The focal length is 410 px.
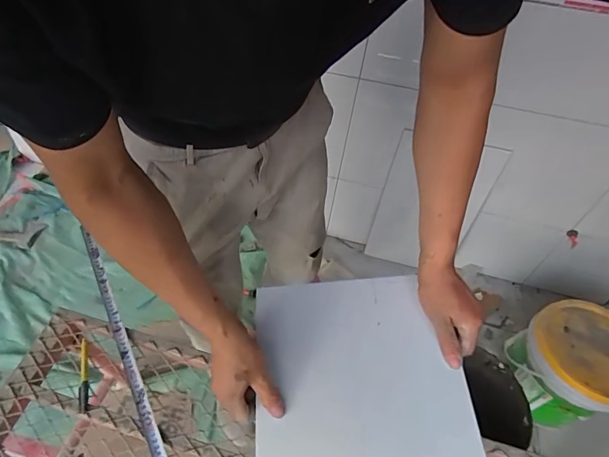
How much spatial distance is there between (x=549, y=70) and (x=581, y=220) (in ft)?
1.641

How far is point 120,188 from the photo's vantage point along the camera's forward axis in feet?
1.456

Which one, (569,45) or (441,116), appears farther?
(569,45)

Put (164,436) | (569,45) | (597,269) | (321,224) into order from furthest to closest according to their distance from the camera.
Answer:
(597,269)
(569,45)
(321,224)
(164,436)

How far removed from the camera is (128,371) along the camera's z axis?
72.8 centimetres

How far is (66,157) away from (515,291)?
1.688 metres

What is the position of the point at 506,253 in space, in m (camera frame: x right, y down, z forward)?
(0.754, 0.093, 1.610)

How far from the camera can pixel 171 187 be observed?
637mm

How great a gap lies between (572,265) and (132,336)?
4.888 feet

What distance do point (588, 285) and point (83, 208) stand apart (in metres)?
1.750

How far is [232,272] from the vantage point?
841 millimetres

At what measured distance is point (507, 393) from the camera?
107.7cm

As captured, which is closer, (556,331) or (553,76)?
(556,331)

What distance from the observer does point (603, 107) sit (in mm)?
1287

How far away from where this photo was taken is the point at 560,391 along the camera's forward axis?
1129 mm

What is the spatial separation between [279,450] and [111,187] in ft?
1.371

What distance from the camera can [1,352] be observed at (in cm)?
133.9

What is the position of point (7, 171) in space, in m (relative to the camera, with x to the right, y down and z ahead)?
(-1.424, -0.275, 1.891)

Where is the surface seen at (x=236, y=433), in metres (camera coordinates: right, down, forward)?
(-0.116, 0.343, 0.685)

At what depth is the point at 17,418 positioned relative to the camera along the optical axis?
2.232ft

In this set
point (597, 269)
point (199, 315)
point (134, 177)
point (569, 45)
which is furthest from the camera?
point (597, 269)

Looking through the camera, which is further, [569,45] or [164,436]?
[569,45]

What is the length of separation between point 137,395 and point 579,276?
1544 millimetres
